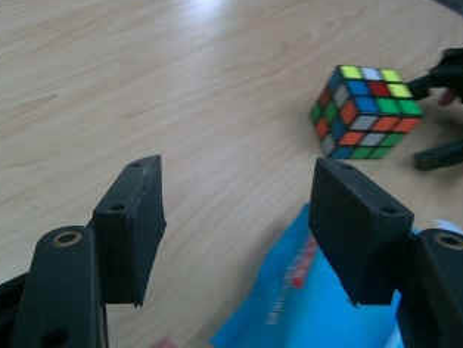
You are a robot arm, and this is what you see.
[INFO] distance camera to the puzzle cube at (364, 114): 9.2 in
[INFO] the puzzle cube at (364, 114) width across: 3.4 in
